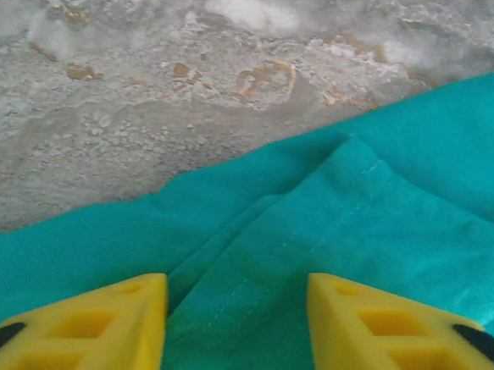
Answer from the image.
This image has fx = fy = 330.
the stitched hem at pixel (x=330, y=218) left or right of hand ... right
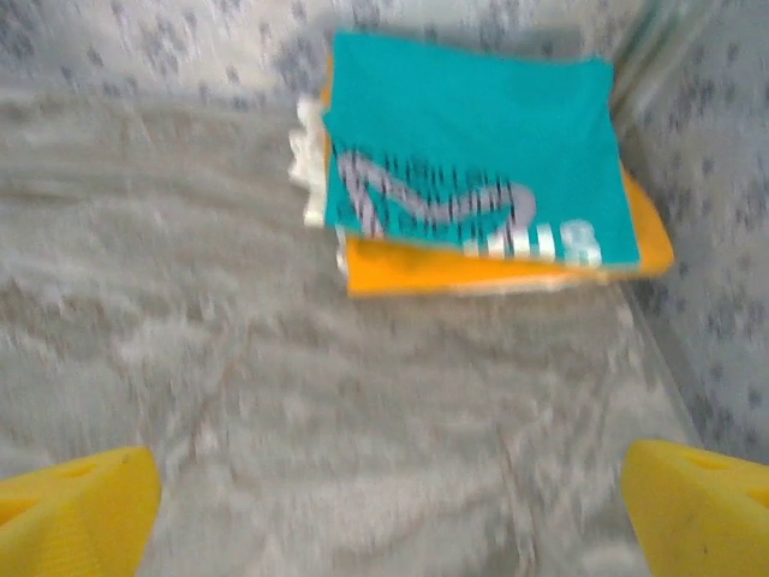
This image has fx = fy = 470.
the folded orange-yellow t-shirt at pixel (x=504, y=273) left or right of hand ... right
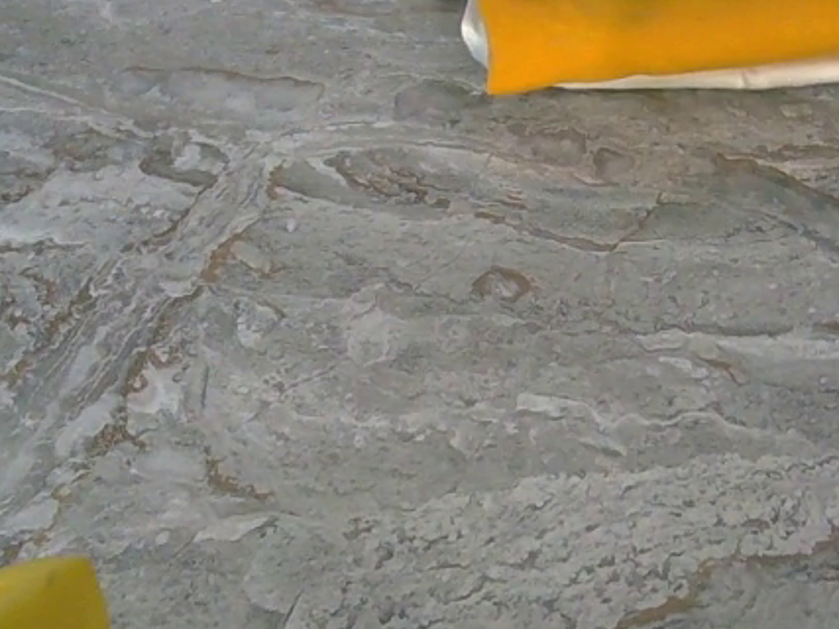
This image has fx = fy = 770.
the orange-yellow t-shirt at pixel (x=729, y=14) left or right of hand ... right
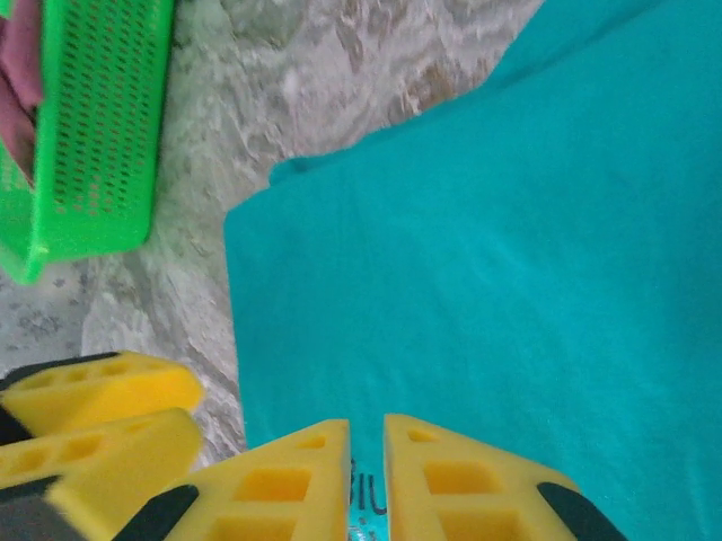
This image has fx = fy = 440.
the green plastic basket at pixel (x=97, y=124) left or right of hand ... left
